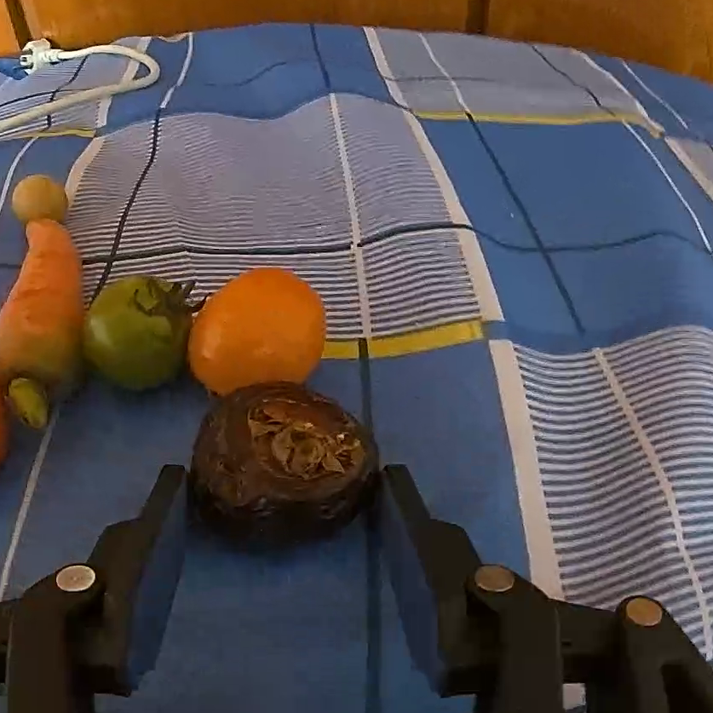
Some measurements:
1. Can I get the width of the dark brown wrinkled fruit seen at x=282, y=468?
4.1cm.
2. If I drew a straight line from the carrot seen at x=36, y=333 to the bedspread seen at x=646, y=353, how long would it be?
18.5cm.
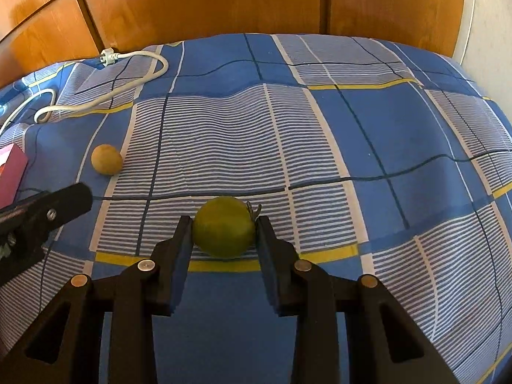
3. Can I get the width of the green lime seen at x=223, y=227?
3.1cm.
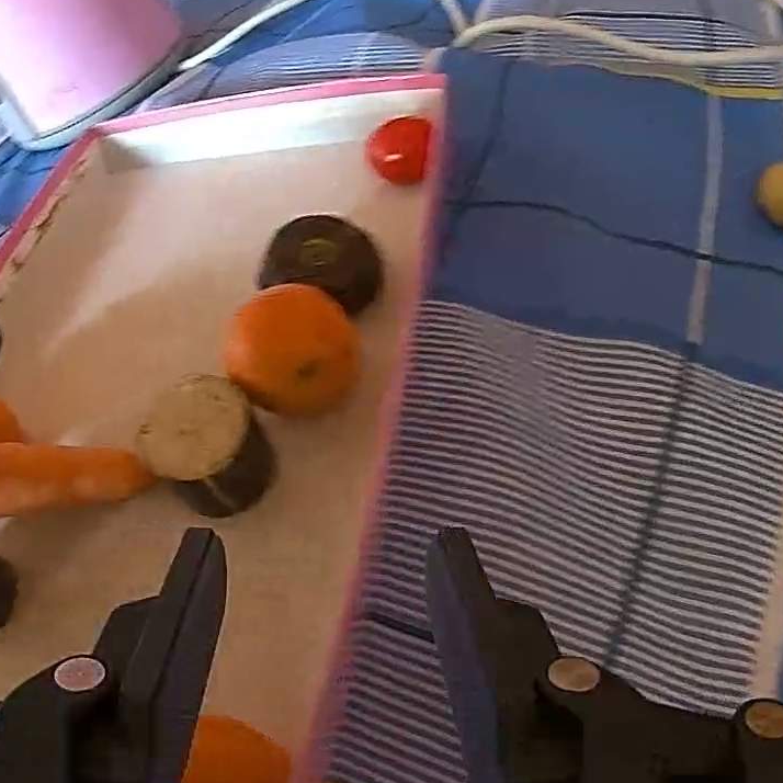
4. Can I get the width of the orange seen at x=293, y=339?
3.8cm.
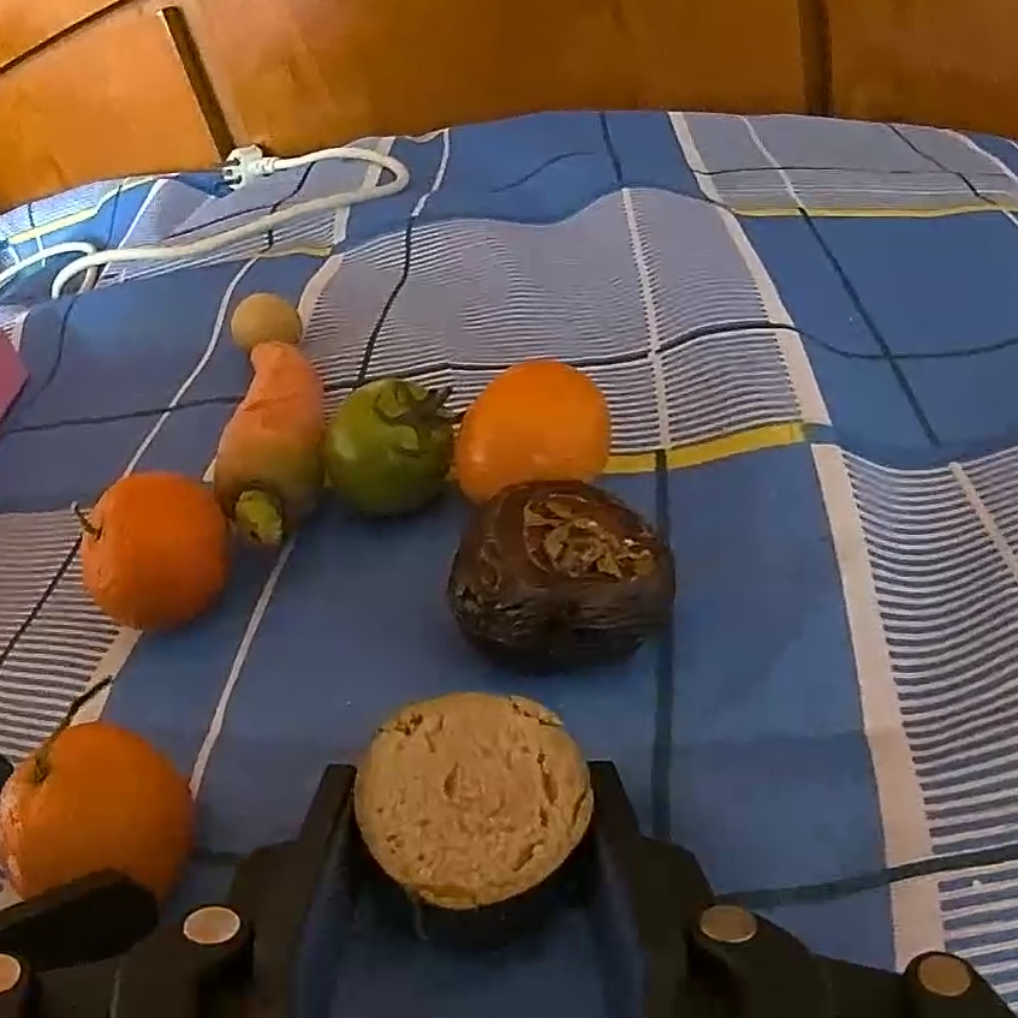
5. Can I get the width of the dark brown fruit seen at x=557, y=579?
4.2cm.
